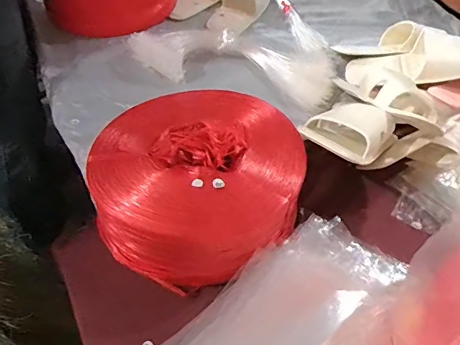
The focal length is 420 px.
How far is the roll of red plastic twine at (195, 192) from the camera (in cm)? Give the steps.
Edge pixels: (85, 177), (305, 177)
Physical size ≈ 30.6 cm
Size in the image = 305 - 85 = 220 px
Depth = focal length · physical size / size in the image = 420 · 30.6 / 220 = 58.4 cm
